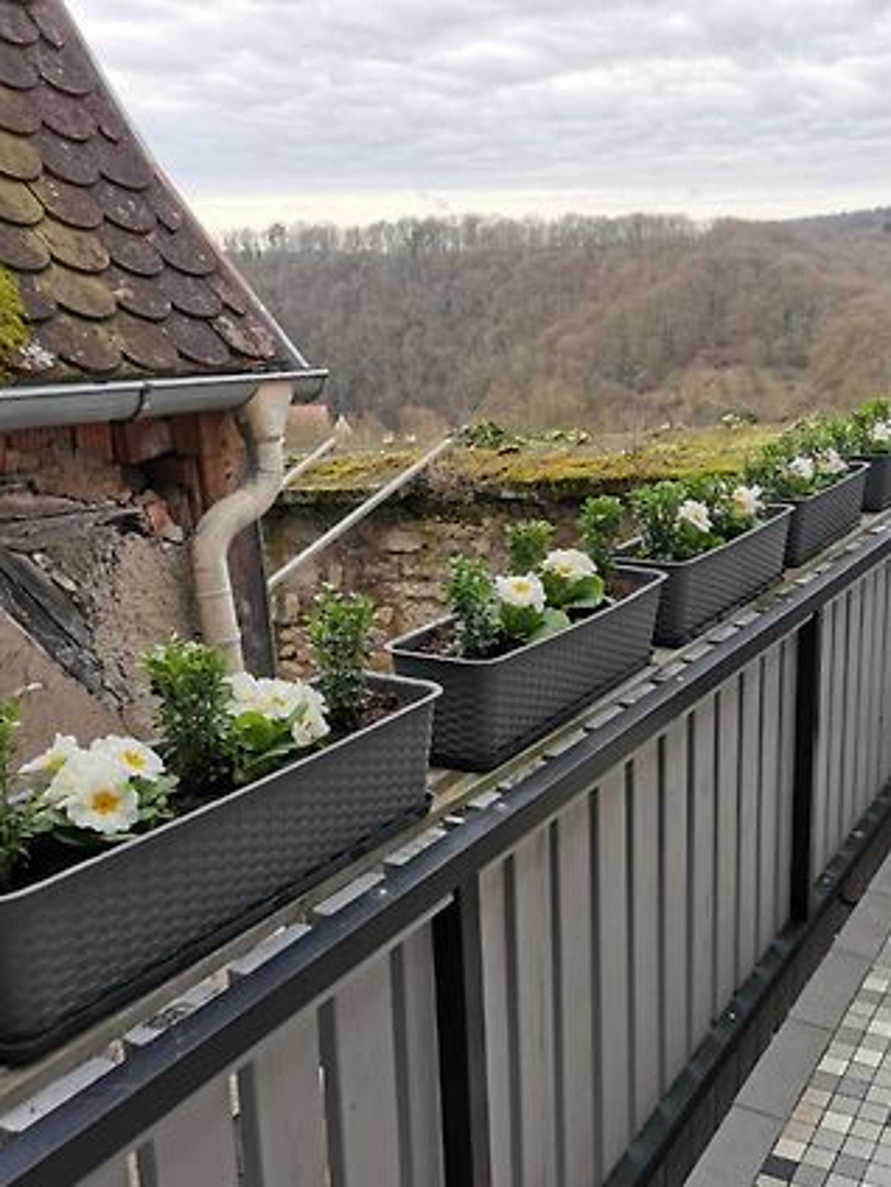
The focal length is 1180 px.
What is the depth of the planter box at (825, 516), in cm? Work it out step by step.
Edge pixels: (860, 465), (786, 567)
True span ≈ 29.9 cm
Apparent span = sqrt((860 - 786)^2 + (567 - 465)^2) = 126 px
Depth = focal length * true span / apparent span = 1180 * 29.9 / 126 = 280.0 cm
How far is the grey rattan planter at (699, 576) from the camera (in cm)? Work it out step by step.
Edge pixels: (625, 564), (790, 511)
True span ≈ 32.0 cm
Apparent span = sqrt((790 - 625)^2 + (564 - 511)^2) = 173 px
Depth = focal length * true span / apparent span = 1180 * 32.0 / 173 = 218.3 cm
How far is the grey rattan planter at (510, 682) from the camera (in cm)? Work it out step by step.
Edge pixels: (406, 677), (662, 573)
True span ≈ 36.6 cm
Apparent span = sqrt((662 - 406)^2 + (677 - 573)^2) = 276 px
Depth = focal length * true span / apparent span = 1180 * 36.6 / 276 = 156.5 cm
